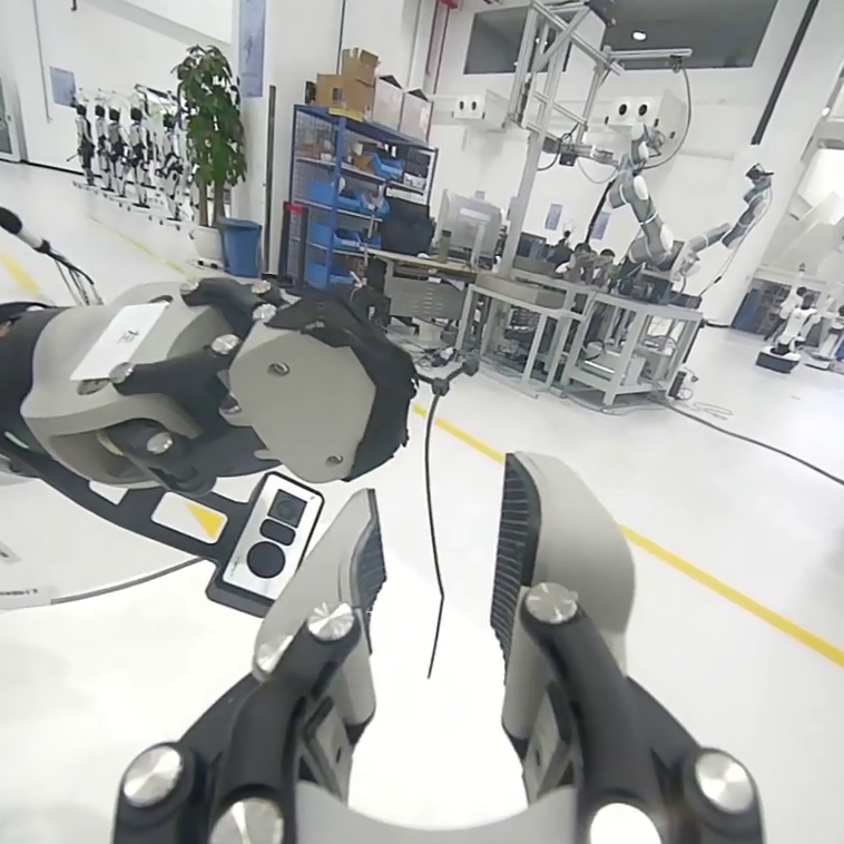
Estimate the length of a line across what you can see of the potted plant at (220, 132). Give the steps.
Actual size: about 51.9 cm
Endpoints: (186, 139), (243, 129)
Apparent size = sqrt((243 - 186)^2 + (139 - 129)^2) = 58 px
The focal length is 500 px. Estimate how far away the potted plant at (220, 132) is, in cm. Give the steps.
Depth = focal length * actual size / apparent size = 500 * 51.9 / 58 = 447.4 cm
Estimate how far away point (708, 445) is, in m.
3.543
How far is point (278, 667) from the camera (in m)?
0.079
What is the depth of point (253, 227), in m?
4.801
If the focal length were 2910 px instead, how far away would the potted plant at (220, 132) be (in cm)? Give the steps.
Depth = focal length * actual size / apparent size = 2910 * 51.9 / 58 = 2603.9 cm
